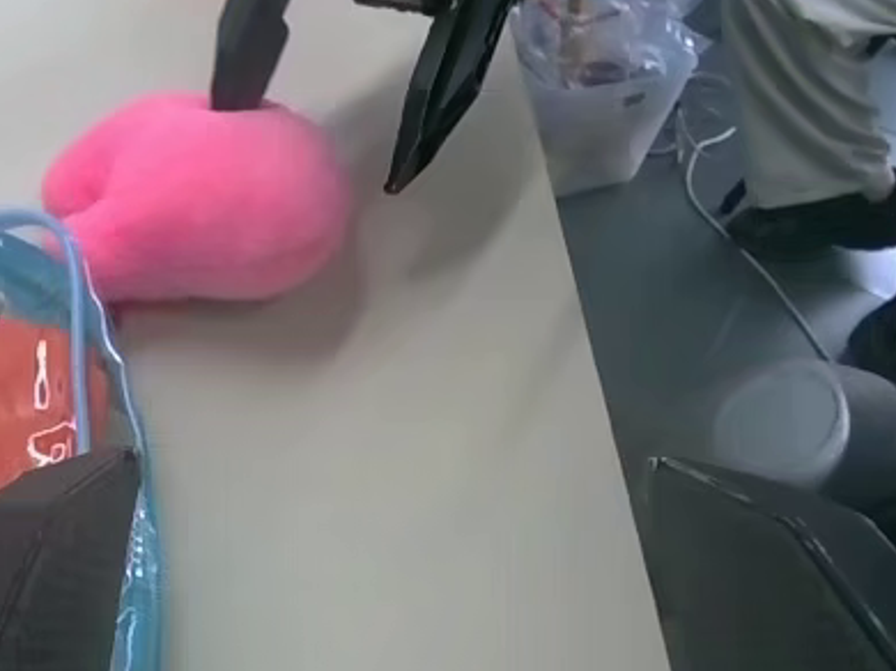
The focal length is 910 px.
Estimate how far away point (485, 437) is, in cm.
26.2
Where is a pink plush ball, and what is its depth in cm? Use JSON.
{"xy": [184, 201], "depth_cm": 24.9}
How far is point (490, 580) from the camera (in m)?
0.235
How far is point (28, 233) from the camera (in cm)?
26.7
